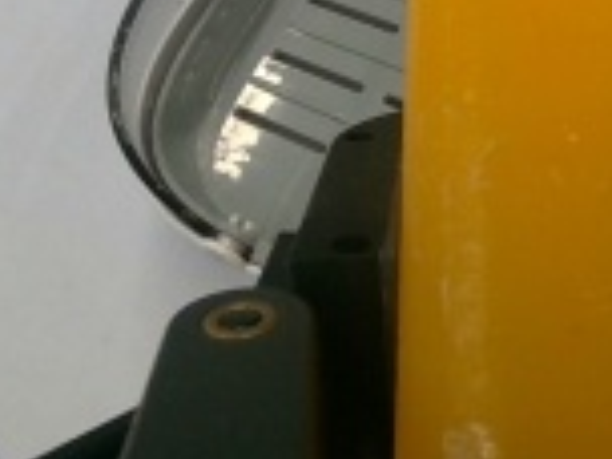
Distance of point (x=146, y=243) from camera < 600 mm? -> yes
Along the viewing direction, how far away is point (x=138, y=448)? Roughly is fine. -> Looks like 67 mm.
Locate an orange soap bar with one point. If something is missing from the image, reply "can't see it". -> (x=597, y=251)
